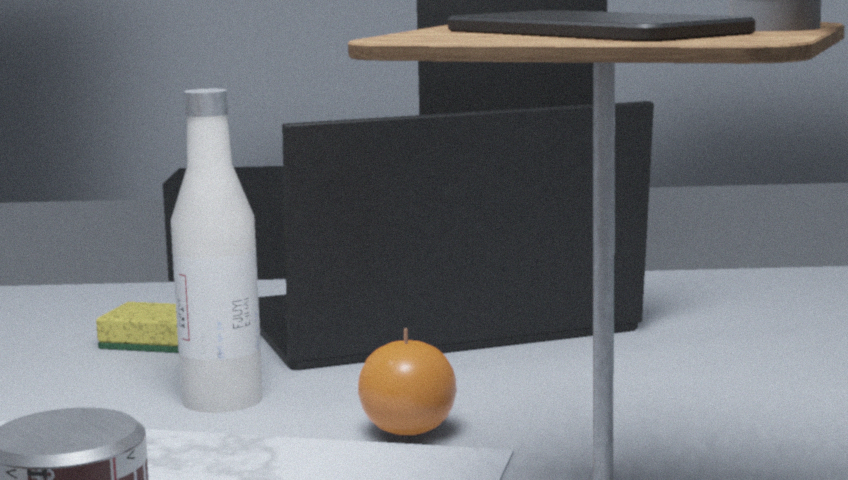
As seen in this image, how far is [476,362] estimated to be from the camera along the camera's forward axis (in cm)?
113.1

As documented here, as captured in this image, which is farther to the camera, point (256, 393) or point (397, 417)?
point (256, 393)

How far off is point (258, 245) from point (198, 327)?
1.817 meters

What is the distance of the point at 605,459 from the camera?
2.468 feet

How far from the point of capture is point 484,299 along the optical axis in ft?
3.784

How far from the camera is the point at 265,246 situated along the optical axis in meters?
2.819

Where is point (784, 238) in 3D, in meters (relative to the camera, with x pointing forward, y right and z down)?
(4.467, 1.146, -0.005)

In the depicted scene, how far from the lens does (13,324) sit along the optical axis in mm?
1282

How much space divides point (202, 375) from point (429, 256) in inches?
8.48

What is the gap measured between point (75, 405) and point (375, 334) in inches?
9.48

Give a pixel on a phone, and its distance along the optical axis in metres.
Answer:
(604, 25), 0.646 metres

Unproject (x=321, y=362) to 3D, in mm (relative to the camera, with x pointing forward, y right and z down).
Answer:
(1123, -82, 98)

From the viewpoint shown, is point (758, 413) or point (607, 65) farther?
point (758, 413)

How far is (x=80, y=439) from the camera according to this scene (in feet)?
2.089

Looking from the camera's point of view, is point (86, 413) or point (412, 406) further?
point (412, 406)

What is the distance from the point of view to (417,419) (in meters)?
0.932

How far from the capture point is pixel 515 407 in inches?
40.07

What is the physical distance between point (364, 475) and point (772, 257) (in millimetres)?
3489
